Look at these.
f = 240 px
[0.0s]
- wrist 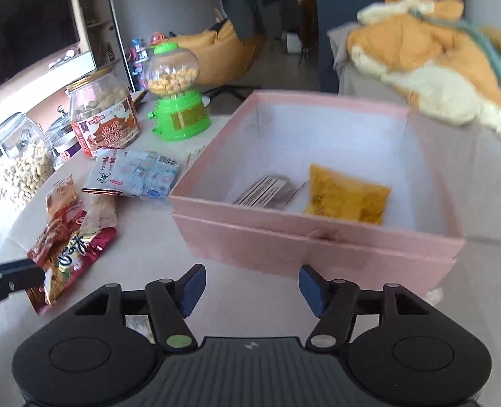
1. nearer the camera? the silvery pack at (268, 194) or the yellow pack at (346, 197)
The yellow pack
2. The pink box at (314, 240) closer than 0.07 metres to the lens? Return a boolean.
False
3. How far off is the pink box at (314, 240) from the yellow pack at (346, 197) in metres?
~0.080 metres
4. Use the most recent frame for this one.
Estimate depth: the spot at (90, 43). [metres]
~1.552 metres
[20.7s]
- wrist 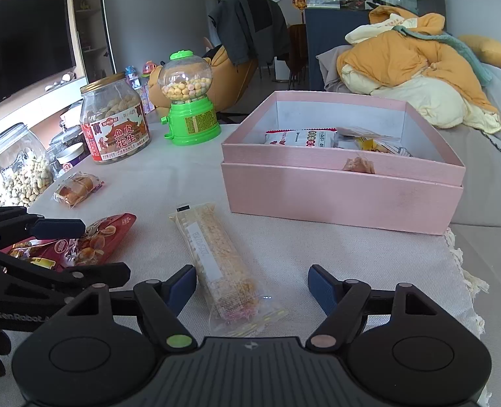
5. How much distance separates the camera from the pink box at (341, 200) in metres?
~0.175 metres
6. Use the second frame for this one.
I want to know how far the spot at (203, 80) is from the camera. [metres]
~0.324 metres
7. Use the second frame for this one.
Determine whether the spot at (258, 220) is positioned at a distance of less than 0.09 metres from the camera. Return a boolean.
False
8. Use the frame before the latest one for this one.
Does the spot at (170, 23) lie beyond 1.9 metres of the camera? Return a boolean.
True
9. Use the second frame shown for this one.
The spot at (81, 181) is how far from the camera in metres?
~0.275 metres
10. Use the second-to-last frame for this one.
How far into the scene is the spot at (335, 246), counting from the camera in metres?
~0.135 metres
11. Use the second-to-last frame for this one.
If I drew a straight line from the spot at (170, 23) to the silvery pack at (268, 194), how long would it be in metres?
~3.684 metres
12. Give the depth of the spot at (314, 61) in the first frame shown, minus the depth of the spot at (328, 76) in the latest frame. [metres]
1.470 metres
